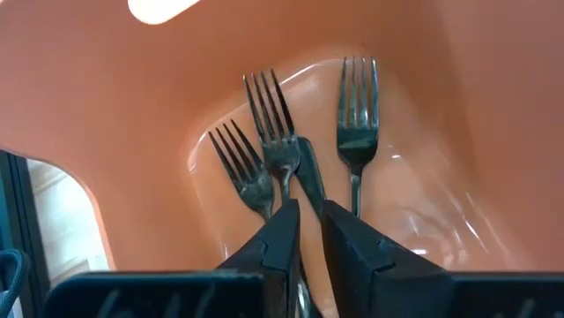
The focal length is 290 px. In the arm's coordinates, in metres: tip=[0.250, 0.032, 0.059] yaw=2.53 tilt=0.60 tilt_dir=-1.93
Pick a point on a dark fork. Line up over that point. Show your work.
Dark fork: at (275, 132)
Where the gripper would land: (320, 218)
Error right in the image ≈ -0.027 m
Error up in the image ≈ 0.053 m
Image right, in the arm's axes = (cos(yaw), sin(yaw)) = (cos(2.53), sin(2.53)) = (-0.819, 0.574)
Image up, in the arm's axes = (-sin(yaw), cos(yaw)) = (-0.574, -0.819)
Move = error right × image right + error up × image up = -0.027 × (-0.819, 0.574) + 0.053 × (-0.574, -0.819) = (-0.008, -0.059) m
Target = tip + move = (0.250, 0.032) + (-0.008, -0.059) = (0.242, -0.027) m
Length of the move = √((-0.008)² + (-0.059)²) = 0.060 m
Lined up before moving (within 0.02 m)? 0.060 ≥ 0.02, so no
